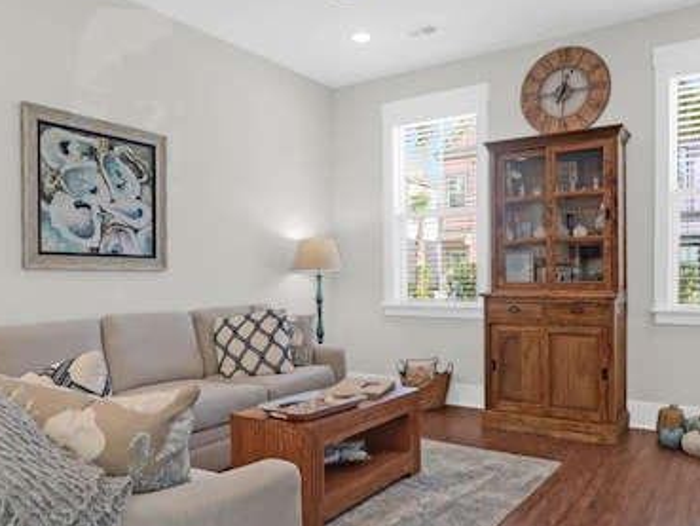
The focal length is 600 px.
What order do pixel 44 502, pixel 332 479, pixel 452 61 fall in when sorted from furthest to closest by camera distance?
pixel 452 61
pixel 332 479
pixel 44 502

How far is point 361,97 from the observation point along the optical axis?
5.44 meters

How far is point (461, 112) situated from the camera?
191 inches

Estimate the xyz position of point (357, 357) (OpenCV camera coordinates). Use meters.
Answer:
(0.08, 0.88, 5.44)

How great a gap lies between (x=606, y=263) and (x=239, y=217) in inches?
106

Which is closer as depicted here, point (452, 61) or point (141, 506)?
point (141, 506)

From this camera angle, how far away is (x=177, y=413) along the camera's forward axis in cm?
135

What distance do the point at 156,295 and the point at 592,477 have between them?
2932 millimetres

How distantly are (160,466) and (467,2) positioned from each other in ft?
11.5

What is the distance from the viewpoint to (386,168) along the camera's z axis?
525cm

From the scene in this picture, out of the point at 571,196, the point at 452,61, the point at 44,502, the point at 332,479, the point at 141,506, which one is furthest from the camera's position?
the point at 452,61

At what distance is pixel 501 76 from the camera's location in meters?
4.63

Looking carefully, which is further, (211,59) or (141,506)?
(211,59)

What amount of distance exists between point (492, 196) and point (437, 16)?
1.27 m

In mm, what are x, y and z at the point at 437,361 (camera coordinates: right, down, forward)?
(715, 805, 4774)

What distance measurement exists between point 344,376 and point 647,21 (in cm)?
320

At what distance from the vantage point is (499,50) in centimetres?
463

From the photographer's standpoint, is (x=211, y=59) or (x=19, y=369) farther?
(x=211, y=59)

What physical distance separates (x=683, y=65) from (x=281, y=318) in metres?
3.18

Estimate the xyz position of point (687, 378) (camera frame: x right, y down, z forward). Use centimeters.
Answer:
(226, 77, 383)

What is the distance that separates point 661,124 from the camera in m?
3.93

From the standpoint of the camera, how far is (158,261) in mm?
4068

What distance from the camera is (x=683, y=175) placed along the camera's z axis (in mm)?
3888
